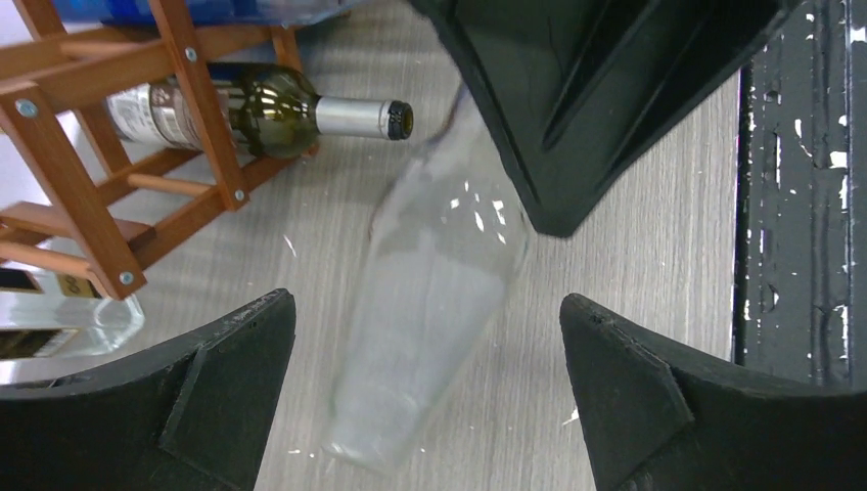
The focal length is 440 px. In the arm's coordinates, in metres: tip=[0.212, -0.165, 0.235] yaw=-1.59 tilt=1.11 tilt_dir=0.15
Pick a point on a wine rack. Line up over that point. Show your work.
Wine rack: pixel (201, 102)
Spot straight below the gripper: (517, 324)
Offset right in the picture ≈ -0.188 m
Offset up in the picture ≈ 0.148 m
Picture right, in the arm's axes = (cos(yaw), sin(yaw)) = (cos(-1.59), sin(-1.59)) = (-0.019, -1.000)
Picture up, in the arm's axes = (-sin(yaw), cos(yaw)) = (1.000, -0.019)
Move = offset right · picture right + offset up · picture up = -0.188 · (-0.019, -1.000) + 0.148 · (1.000, -0.019) = (0.152, 0.185) m
Goal = tip + move = (0.212, -0.165) + (0.152, 0.185) = (0.364, 0.020) m
Length of the move = √(0.152² + 0.185²) = 0.239 m
Lined up already (within 0.02 m)? 0.239 ≥ 0.02, so no
